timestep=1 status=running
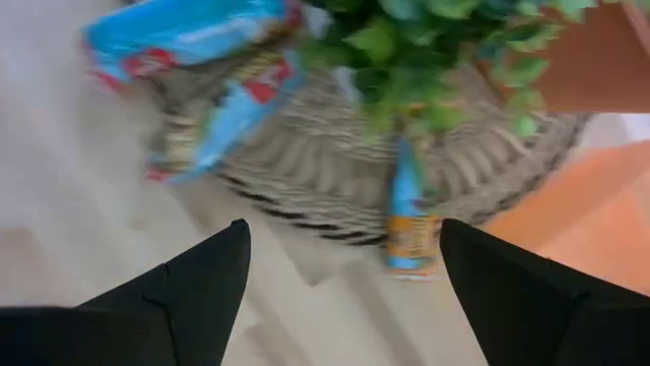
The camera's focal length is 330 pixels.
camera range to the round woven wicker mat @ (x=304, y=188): 238 millimeters
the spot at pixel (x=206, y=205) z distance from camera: 231 millimeters
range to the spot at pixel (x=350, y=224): 244 millimeters
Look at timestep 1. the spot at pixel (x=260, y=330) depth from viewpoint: 243 millimeters
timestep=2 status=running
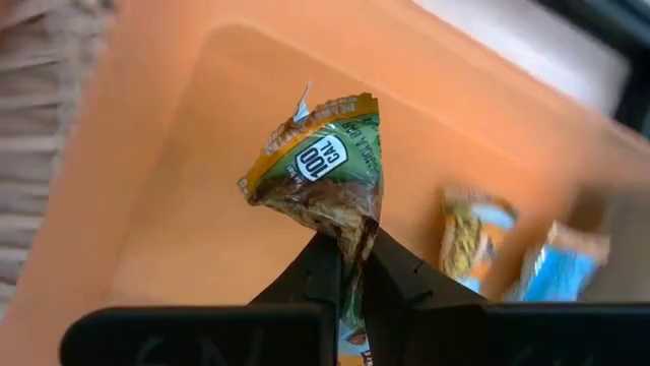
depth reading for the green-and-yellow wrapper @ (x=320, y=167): 85 millimeters
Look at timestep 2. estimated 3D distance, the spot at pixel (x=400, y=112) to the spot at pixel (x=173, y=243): 130 millimeters
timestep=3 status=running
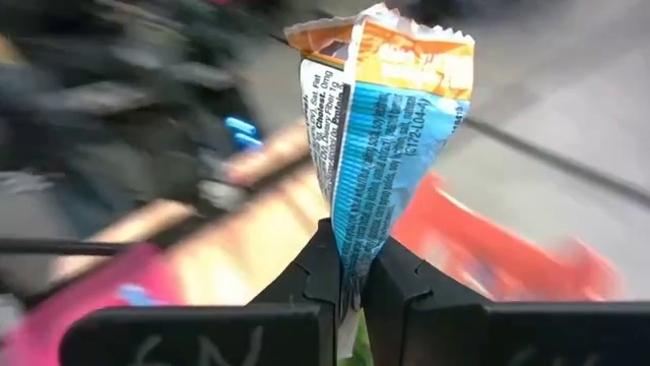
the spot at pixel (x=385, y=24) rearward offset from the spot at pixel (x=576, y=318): 32 millimeters
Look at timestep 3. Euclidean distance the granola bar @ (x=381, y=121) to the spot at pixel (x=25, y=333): 770 millimeters
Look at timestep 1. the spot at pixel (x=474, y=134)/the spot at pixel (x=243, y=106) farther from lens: The spot at pixel (x=474, y=134)
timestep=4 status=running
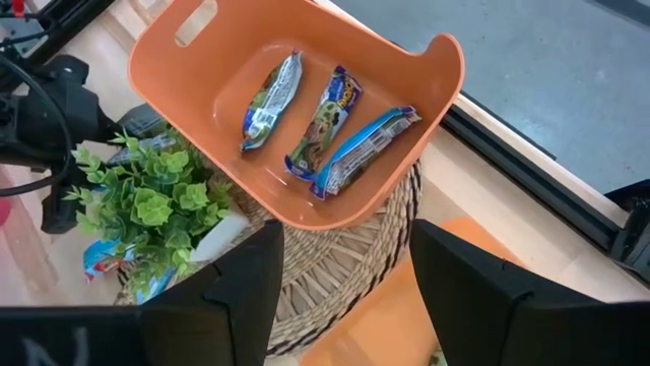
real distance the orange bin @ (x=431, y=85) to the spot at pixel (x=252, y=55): 229 millimeters
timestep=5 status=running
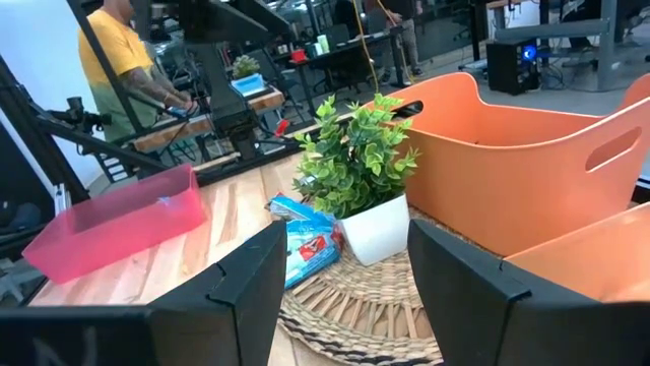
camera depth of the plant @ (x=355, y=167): 289 millimeters
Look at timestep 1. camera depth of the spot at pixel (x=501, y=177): 266 millimeters
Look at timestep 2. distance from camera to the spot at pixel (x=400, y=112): 172 millimeters
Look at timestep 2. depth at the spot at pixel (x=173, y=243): 155 millimeters
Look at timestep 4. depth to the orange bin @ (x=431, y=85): 290 millimeters
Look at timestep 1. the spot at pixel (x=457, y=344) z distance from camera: 271 millimeters
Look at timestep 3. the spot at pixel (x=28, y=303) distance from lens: 601 millimeters
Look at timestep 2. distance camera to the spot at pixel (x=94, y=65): 136 millimeters
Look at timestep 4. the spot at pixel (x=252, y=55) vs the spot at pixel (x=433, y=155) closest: The spot at pixel (x=433, y=155)
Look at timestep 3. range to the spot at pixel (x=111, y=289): 625 millimeters
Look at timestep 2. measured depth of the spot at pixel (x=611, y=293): 183 millimeters
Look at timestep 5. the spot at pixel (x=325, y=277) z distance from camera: 349 millimeters
